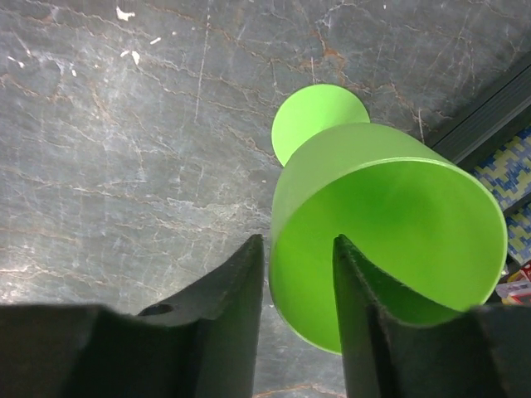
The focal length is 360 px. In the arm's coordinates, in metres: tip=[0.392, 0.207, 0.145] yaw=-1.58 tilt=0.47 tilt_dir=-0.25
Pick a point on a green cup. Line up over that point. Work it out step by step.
Green cup: at (370, 188)
Spot straight below the gripper: (279, 148)
Offset right in the picture ~ 0.046 m
Offset up in the picture ~ -0.002 m
Picture right, in the arm's axes = (cos(yaw), sin(yaw)) = (cos(-1.58), sin(-1.58)) = (-0.009, -1.000)
Picture up, in the arm's axes = (-sin(yaw), cos(yaw)) = (1.000, -0.009)
Move = offset right * picture right + offset up * picture up = 0.046 * (-0.009, -1.000) + (-0.002) * (1.000, -0.009) = (-0.002, -0.046) m
New position = tip + move = (0.392, 0.207) + (-0.002, -0.046) = (0.390, 0.161) m
Length of the move = sqrt((-0.002)**2 + (-0.046)**2) = 0.046 m
Lined up before moving (within 0.02 m)? 0.046 >= 0.02, so no
